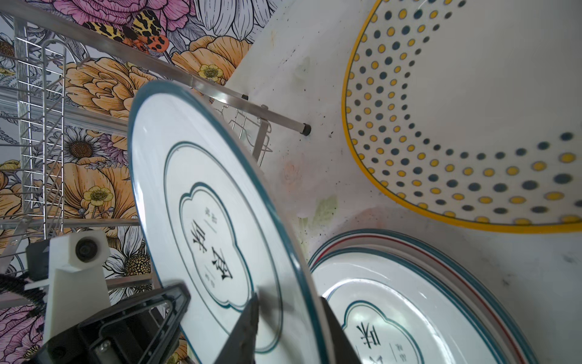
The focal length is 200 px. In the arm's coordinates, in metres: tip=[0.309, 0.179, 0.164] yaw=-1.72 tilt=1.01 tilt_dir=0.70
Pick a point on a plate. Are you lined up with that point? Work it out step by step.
Plate: pixel (461, 108)
Spot straight below the gripper: (287, 306)
Error right in the picture ≈ 0.049 m
Error up in the picture ≈ 0.121 m
Picture right, in the arm's axes = (cos(yaw), sin(yaw)) = (cos(-1.72), sin(-1.72)) = (-0.149, -0.989)
Picture up, in the arm's axes = (-sin(yaw), cos(yaw)) = (0.989, -0.149)
Move = error right × picture right + error up × picture up = 0.049 × (-0.149, -0.989) + 0.121 × (0.989, -0.149) = (0.112, -0.066) m
Goal = tip + move = (0.309, 0.179) + (0.112, -0.066) = (0.421, 0.113) m
Distance to move = √(0.112² + (-0.066)²) = 0.130 m
Lined up (within 0.02 m)? 0.130 ≥ 0.02, so no
